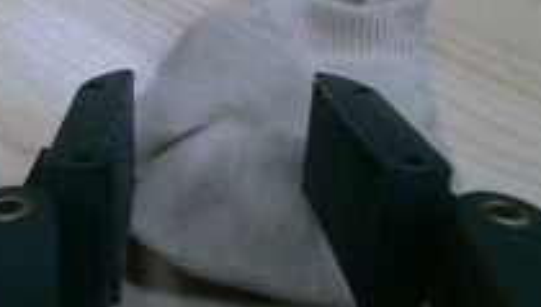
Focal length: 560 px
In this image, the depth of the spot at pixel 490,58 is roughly 6.3in.
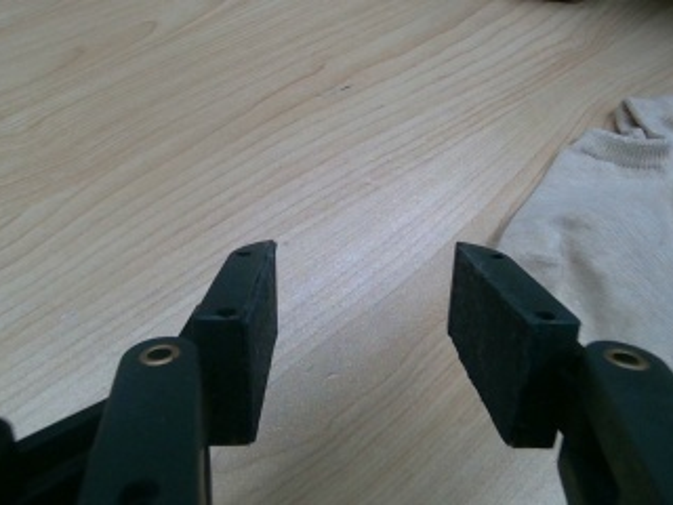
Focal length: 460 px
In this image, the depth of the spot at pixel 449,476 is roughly 5.3in.
